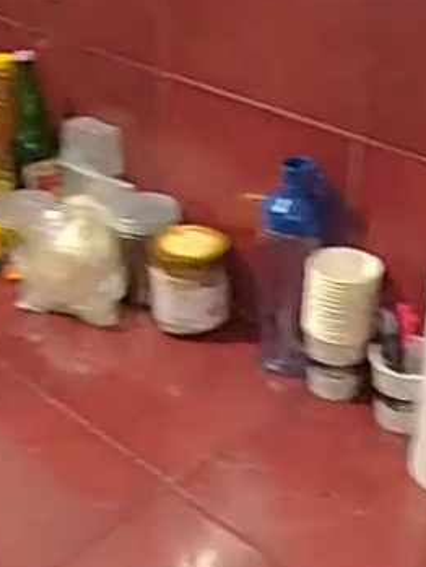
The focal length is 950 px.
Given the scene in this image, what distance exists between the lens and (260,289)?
3.757 feet

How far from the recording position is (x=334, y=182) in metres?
1.04

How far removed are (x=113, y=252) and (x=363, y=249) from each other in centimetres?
34.1

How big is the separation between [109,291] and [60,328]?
0.09 meters

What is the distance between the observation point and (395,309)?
40.58 inches

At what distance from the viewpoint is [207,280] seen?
3.839ft

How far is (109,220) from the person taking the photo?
1210mm

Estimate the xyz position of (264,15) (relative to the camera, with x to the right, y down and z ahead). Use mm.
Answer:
(56, -292, 1040)

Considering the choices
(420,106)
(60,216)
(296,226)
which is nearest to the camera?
(420,106)

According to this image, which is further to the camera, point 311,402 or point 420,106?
point 311,402

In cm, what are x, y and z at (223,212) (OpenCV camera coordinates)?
(1.3, -8.9, 118.7)

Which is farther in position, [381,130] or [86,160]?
[86,160]

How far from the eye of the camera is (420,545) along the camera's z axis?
95.8 centimetres

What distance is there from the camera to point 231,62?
1.10 m

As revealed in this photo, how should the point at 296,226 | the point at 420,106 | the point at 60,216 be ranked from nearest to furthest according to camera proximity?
the point at 420,106 → the point at 296,226 → the point at 60,216

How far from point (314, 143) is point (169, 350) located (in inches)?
13.72

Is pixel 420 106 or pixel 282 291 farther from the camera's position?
pixel 282 291

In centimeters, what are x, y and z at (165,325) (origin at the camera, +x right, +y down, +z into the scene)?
(-6.1, 5.4, 121.2)

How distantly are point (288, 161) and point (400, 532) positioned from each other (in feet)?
1.32

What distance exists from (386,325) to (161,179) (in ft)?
1.31

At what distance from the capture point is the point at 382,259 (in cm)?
103.6

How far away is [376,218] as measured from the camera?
1030mm
